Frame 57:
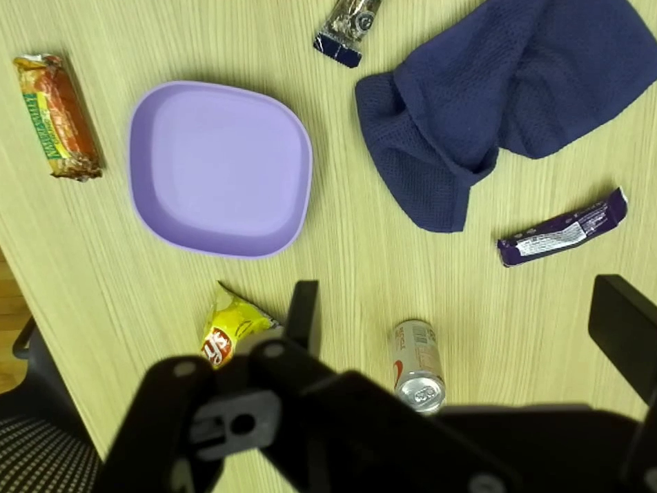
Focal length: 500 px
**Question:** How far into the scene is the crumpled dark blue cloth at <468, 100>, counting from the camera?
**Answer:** 45.0 cm

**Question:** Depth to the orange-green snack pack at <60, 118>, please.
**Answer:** 50.7 cm

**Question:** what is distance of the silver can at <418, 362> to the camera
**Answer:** 55.5 cm

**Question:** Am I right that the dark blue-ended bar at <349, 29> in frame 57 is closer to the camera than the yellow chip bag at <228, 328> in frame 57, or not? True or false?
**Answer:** True

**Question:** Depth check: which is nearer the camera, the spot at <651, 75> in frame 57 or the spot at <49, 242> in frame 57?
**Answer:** The spot at <651, 75> in frame 57

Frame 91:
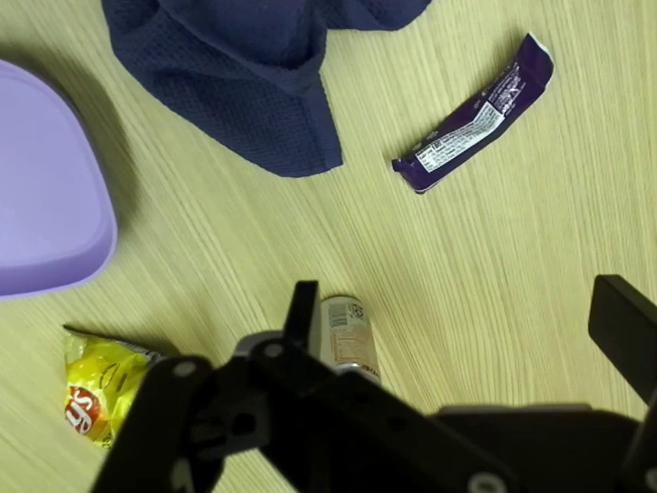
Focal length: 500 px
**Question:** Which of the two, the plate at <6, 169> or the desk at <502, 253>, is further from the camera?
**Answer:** The desk

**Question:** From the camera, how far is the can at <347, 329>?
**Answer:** 43.5 cm

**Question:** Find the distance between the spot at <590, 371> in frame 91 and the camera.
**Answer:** 56.1 cm

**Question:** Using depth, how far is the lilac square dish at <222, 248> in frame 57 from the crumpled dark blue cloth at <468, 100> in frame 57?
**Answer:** 30.9 cm

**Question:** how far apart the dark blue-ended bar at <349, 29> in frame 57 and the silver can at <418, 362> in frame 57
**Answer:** 35.1 cm

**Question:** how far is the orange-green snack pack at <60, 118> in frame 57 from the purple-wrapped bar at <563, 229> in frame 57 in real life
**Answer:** 53.1 cm

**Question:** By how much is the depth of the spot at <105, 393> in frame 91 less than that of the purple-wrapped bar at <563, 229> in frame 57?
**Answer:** 8.1 cm

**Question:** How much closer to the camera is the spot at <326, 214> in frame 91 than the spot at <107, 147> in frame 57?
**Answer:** 10.5 cm

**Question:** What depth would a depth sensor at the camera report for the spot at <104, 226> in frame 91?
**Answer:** 42.5 cm

